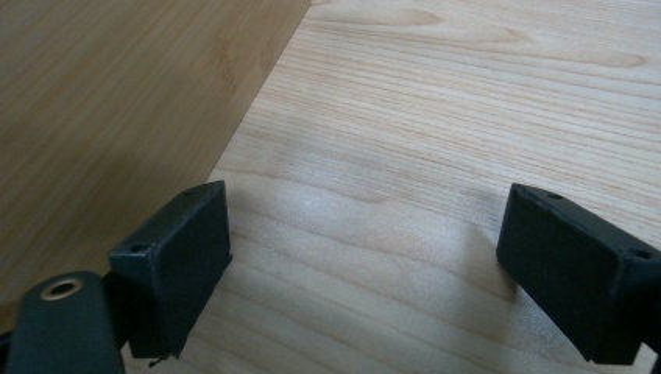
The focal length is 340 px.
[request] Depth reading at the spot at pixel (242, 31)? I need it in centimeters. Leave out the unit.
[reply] 10.8
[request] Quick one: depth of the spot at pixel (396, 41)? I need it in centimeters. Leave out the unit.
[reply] 14.2
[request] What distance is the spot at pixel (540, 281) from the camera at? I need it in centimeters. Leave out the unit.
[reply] 7.6
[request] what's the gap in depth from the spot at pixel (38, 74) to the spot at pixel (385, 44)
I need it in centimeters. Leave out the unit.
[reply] 8.6
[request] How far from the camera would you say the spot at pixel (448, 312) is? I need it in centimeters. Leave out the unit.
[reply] 9.2
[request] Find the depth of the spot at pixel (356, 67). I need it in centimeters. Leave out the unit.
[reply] 13.5
